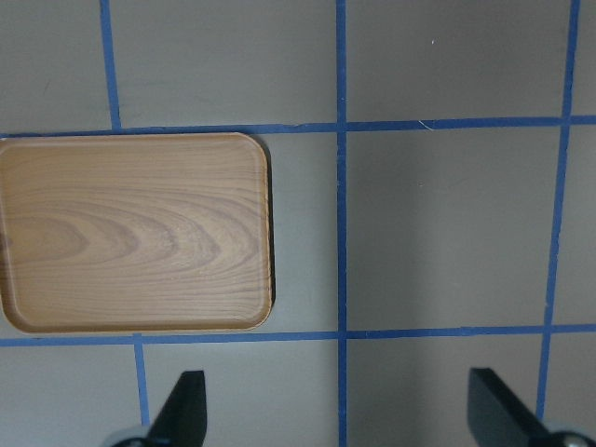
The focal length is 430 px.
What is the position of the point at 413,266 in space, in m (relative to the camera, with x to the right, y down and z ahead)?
(0.130, 0.048, 0.496)

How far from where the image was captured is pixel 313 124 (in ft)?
1.53

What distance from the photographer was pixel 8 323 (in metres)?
0.50

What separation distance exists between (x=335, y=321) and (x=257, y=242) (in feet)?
0.43

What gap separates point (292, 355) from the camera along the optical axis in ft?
1.69

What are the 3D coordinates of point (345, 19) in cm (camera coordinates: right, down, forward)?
(4.7, -21.3, 44.6)

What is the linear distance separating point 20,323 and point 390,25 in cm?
53.4

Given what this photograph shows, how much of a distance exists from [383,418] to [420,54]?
0.43m

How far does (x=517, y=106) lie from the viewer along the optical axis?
1.519ft

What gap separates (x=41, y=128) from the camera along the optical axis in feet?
1.53

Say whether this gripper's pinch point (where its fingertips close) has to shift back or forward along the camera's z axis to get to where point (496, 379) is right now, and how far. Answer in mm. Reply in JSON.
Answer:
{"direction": "back", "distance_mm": 24}

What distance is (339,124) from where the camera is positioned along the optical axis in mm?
466

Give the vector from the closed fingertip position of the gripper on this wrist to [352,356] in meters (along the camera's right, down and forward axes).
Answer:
(0.050, 0.099, 0.356)

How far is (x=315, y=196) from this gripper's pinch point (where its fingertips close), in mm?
333

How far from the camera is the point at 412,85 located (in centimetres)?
45.9

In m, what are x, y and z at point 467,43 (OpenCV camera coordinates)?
(0.174, -0.190, 0.451)

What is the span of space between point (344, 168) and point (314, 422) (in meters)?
0.31

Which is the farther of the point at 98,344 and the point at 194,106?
the point at 98,344

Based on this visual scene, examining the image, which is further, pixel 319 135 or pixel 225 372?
pixel 225 372

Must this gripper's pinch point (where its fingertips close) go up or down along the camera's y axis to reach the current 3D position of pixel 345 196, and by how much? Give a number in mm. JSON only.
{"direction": "up", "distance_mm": 90}

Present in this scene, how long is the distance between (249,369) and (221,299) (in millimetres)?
94

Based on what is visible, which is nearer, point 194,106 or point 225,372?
point 194,106

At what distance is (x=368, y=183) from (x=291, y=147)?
0.306 feet

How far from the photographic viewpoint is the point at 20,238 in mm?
487

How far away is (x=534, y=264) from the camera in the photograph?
496mm
